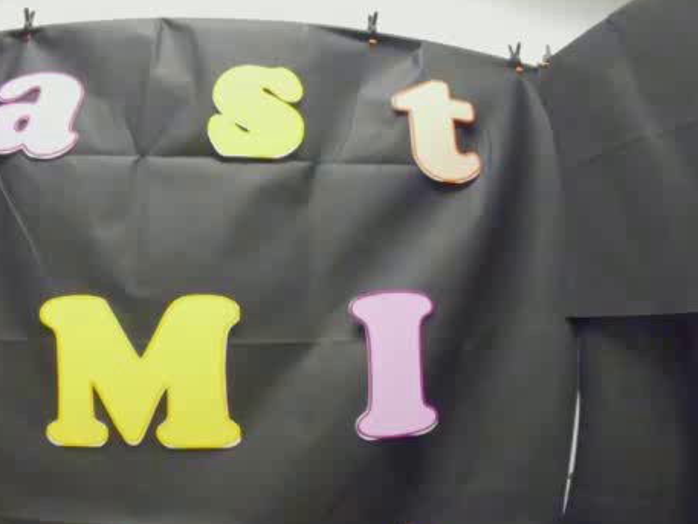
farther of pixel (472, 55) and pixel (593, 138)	pixel (472, 55)
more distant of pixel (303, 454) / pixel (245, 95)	pixel (245, 95)
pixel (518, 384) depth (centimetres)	92
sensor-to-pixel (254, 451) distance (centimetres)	79
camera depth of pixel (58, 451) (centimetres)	69
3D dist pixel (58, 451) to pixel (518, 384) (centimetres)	89
